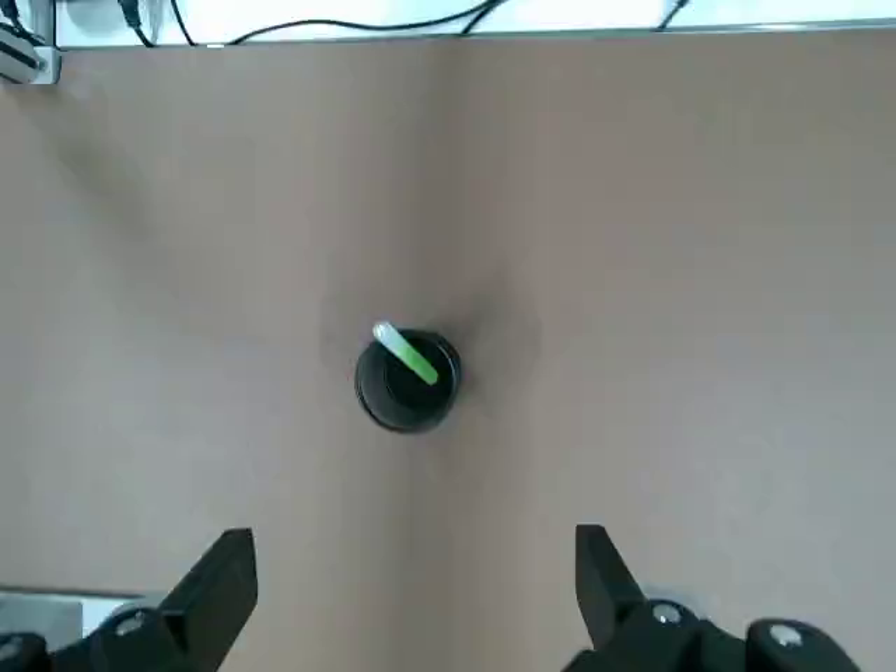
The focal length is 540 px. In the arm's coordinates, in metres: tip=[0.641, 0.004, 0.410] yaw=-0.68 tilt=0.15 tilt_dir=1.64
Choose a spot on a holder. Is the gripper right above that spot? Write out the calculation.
Holder: at (408, 382)
Where the gripper would land: (484, 390)
Offset right in the picture ≈ -0.074 m
Offset up in the picture ≈ 0.009 m
Picture right, in the arm's axes = (cos(yaw), sin(yaw)) = (cos(-0.68), sin(-0.68)) = (0.778, -0.629)
Picture up, in the arm's axes = (-sin(yaw), cos(yaw)) = (0.629, 0.778)
Move = offset right * picture right + offset up * picture up = -0.074 * (0.778, -0.629) + 0.009 * (0.629, 0.778) = (-0.052, 0.054) m
Target = tip + move = (0.641, 0.004) + (-0.052, 0.054) = (0.589, 0.058) m
Length of the move = sqrt((-0.052)^2 + 0.054^2) = 0.075 m
Lined up (within 0.02 m)? 0.075 >= 0.02, so no
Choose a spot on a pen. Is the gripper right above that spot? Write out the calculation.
Pen: at (403, 354)
Where the gripper would land: (484, 390)
Offset right in the picture ≈ -0.063 m
Offset up in the picture ≈ 0.039 m
Picture right, in the arm's axes = (cos(yaw), sin(yaw)) = (cos(-0.68), sin(-0.68)) = (0.778, -0.629)
Picture up, in the arm's axes = (-sin(yaw), cos(yaw)) = (0.629, 0.778)
Move = offset right * picture right + offset up * picture up = -0.063 * (0.778, -0.629) + 0.039 * (0.629, 0.778) = (-0.024, 0.070) m
Target = tip + move = (0.641, 0.004) + (-0.024, 0.070) = (0.617, 0.074) m
Length of the move = sqrt((-0.024)^2 + 0.070^2) = 0.074 m
Lined up (within 0.02 m)? 0.074 >= 0.02, so no
